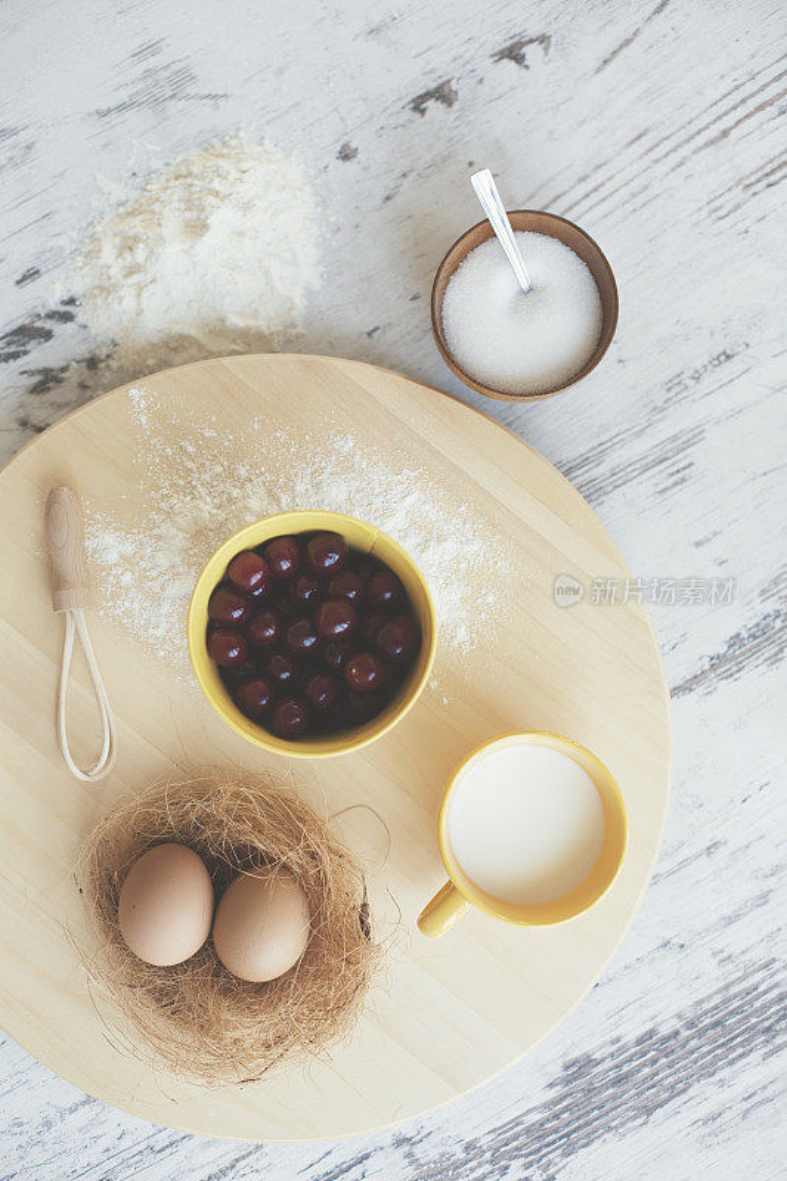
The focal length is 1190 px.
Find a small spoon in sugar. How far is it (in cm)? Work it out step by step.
Location: (501, 225)
Endpoints: (479, 173), (527, 291)
Span in the image = √((527 - 479)² + (291 - 173)²) = 127 px
Actual span ≈ 6.2 cm
Depth = focal length · actual span / span in the image = 1190 · 6.2 / 127 = 58.1 cm
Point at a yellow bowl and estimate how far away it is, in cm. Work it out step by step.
Location: (356, 542)
Endpoints: (241, 731), (380, 530)
Span in the image = √((380 - 241)² + (731 - 530)²) = 244 px
Actual span ≈ 10.9 cm
Depth = focal length · actual span / span in the image = 1190 · 10.9 / 244 = 53.2 cm
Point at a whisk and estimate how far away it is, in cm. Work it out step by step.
Location: (74, 623)
Endpoints: (59, 487), (92, 783)
Span in the image = √((92 - 59)² + (783 - 487)²) = 298 px
Actual span ≈ 14.3 cm
Depth = focal length · actual span / span in the image = 1190 · 14.3 / 298 = 57.1 cm
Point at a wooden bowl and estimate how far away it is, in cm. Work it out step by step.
Location: (563, 236)
Endpoints: (431, 329), (607, 262)
Span in the image = √((607 - 431)² + (329 - 262)²) = 188 px
Actual span ≈ 9.7 cm
Depth = focal length · actual span / span in the image = 1190 · 9.7 / 188 = 61.4 cm
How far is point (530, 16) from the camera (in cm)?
65.4
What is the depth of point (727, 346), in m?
0.65
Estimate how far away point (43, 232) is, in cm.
65.4
